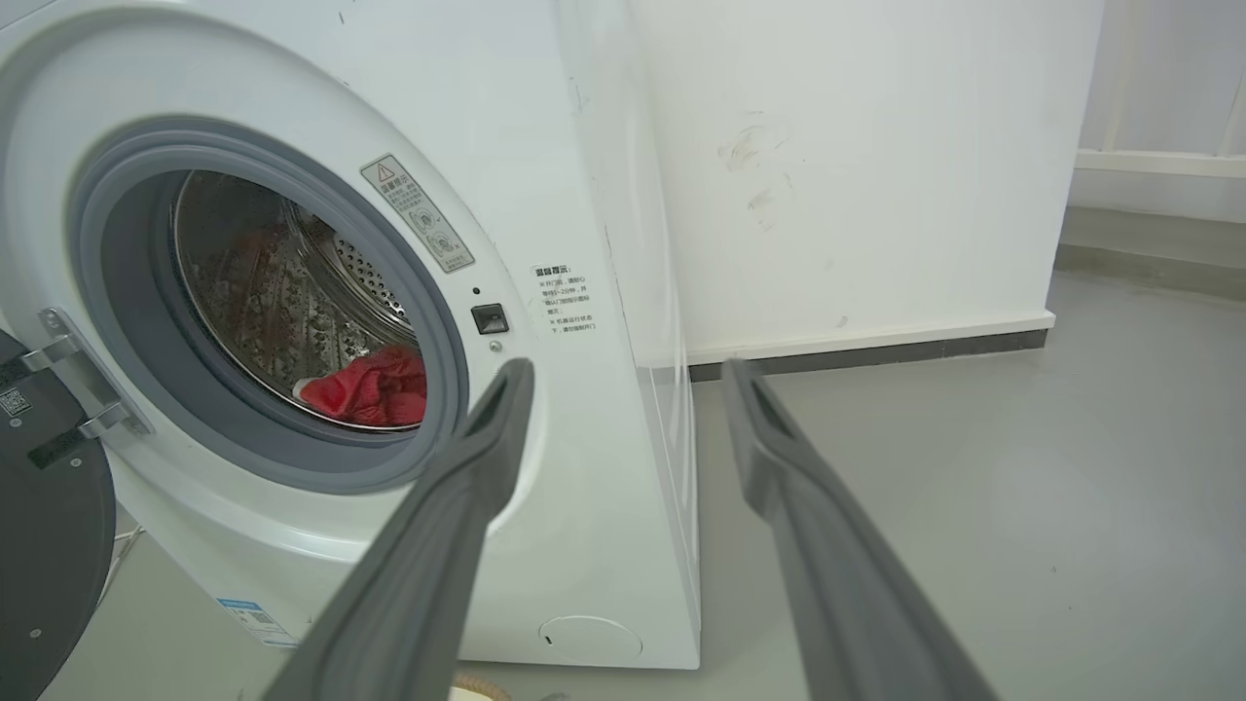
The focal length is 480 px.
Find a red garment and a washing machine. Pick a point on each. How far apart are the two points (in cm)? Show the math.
Red garment: pixel (374, 395), depth ≈ 57.1 cm
Washing machine: pixel (326, 186), depth ≈ 31.0 cm
Gap in the image plane ≈ 19.3 cm
Depth gap = 57.1 - 31.0 = 26.1 cm
Distance = √(gap in the image plane² + depth gap²) = √(19.3² + 26.1²) = 32.5 cm
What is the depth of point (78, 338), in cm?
41.0
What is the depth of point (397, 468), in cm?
44.2
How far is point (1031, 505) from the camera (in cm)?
64.1
